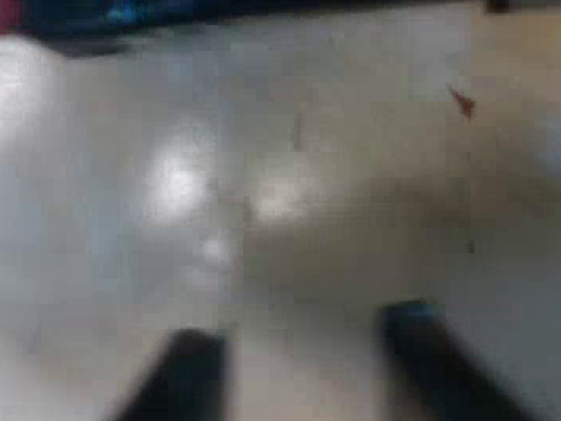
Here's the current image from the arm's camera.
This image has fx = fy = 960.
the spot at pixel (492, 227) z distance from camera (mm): 162
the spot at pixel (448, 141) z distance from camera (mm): 160
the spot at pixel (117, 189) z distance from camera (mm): 175
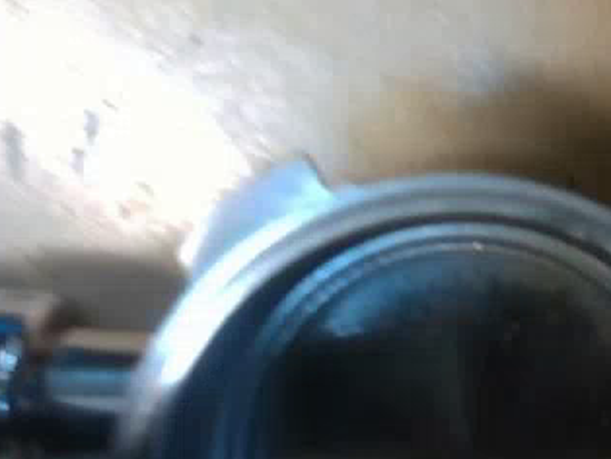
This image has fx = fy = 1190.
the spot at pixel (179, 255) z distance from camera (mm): 147
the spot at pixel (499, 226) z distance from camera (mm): 94
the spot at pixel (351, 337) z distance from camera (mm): 104
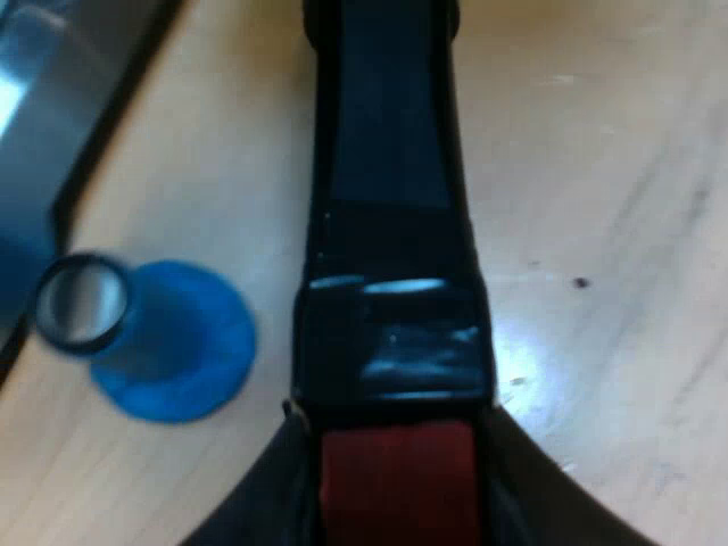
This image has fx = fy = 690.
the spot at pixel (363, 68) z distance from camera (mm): 102
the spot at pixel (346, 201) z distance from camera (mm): 94
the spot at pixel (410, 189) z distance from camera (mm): 95
